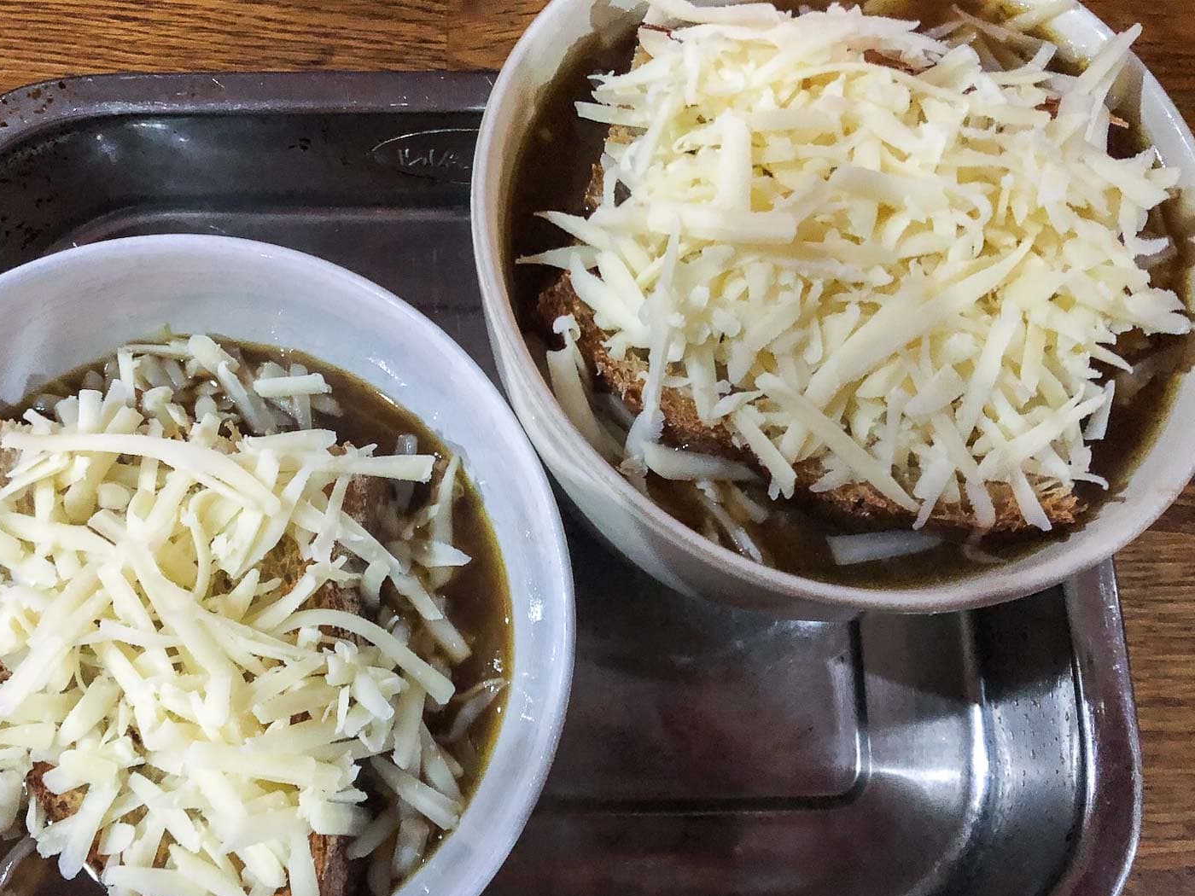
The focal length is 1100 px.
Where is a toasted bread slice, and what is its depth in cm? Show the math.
Pixel: (807, 473)
Edge pixels: (537, 313), (1074, 522)
Size in pixels = sqrt((1074 - 537)^2 + (522 - 313)^2) = 576 px
Real size ≈ 11.0 cm
Depth = focal length * real size / size in pixels = 1100 * 11.0 / 576 = 21.0 cm
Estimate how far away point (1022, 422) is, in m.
0.197
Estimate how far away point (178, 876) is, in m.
0.193
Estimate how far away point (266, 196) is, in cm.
28.0
